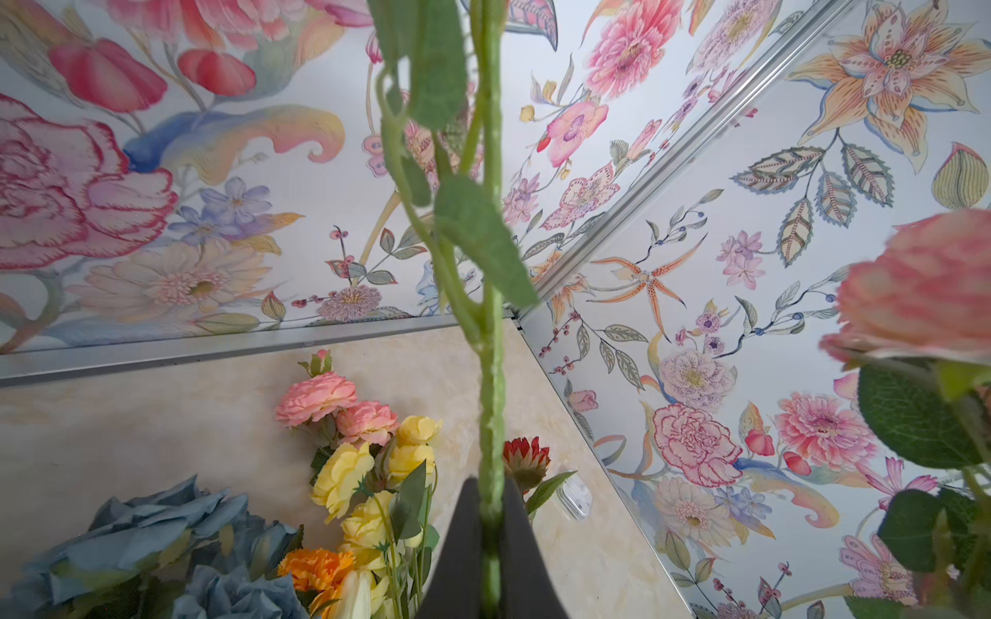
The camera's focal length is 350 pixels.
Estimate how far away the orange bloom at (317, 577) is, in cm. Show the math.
Real size ≈ 5.1 cm
Edges: (282, 561), (341, 589)
Apparent size = √((341 − 282)² + (589 − 561)²) = 65 px
Depth = focal length × real size / apparent size = 350 × 5.1 / 65 = 27.5 cm
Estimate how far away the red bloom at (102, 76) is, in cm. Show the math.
Real size ≈ 3.7 cm
Edges: (85, 100), (124, 49)
Apparent size = √((124 − 85)² + (100 − 49)²) = 64 px
Depth = focal length × real size / apparent size = 350 × 3.7 / 64 = 20.2 cm
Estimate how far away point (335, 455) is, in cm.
30.8
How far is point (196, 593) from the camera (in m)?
0.18
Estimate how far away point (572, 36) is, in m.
0.34
